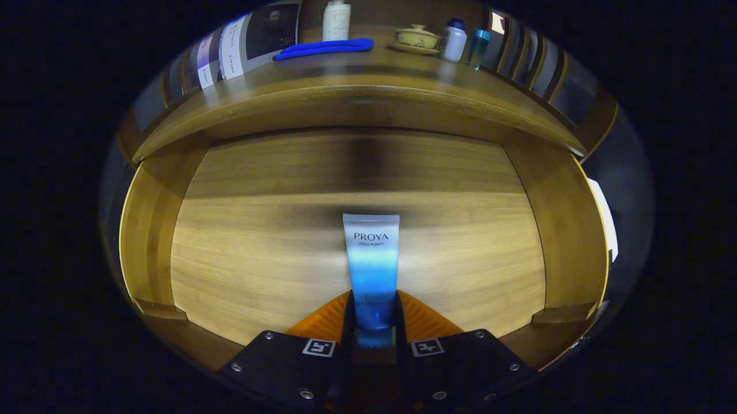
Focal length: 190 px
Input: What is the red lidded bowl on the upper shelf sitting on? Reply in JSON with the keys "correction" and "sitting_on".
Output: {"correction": "the lidded bowl is yellow, not red", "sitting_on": "a saucer"}
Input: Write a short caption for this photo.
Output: Gripper at work in a wooden shelf
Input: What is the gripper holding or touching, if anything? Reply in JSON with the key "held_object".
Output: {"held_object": "white-and-blue squeeze tube"}
Input: Is the white-and-blue squeeze tube at (371, 259) in excess of 240 mm from the lens? Return a boolean.
Output: False
Input: In the actual world, the point at (361, 251) is how far from the white-and-blue squeeze tube at (371, 259)? Roughly is fine.
Output: 9 mm.
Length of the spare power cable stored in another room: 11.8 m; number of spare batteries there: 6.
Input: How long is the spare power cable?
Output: 11.8 m
